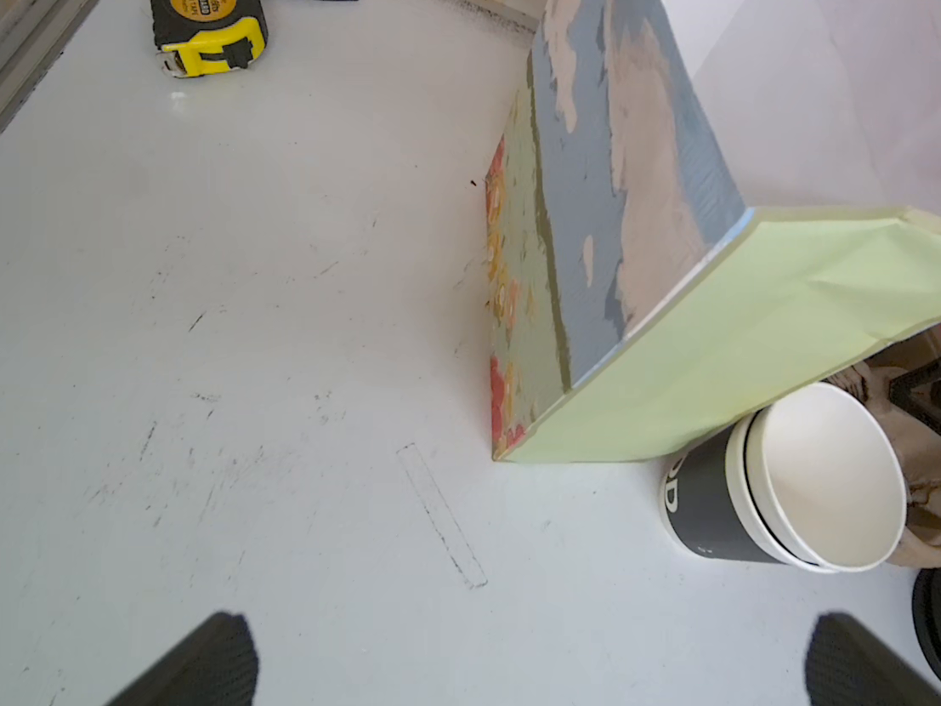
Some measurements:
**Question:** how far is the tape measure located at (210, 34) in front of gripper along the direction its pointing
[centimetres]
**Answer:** 35.8

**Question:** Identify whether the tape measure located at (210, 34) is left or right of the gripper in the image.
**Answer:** left

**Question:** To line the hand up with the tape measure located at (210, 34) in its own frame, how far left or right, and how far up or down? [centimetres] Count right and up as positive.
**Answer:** (-21.6, 7.7)

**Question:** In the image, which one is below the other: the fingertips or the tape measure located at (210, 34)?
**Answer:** the fingertips

